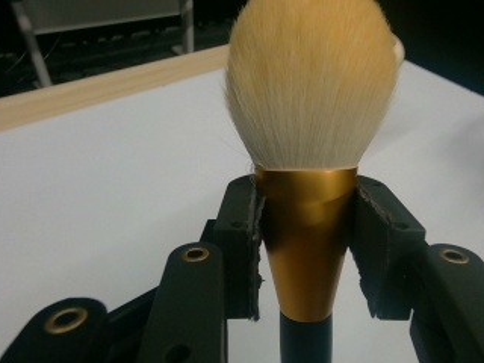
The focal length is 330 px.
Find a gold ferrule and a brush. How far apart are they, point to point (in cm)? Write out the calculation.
Gold ferrule: at (307, 194), depth ≈ 8.4 cm
Brush: at (316, 55), depth ≈ 7.4 cm
Offset across the image ≈ 3.2 cm
Depth offset = 8.4 - 7.4 = 1.0 cm
Distance = √(offset across the image² + depth offset²) = √(3.2² + 1.0²) = 3.4 cm
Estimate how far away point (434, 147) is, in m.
0.398
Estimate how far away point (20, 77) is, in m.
1.542
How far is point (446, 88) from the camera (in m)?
0.521
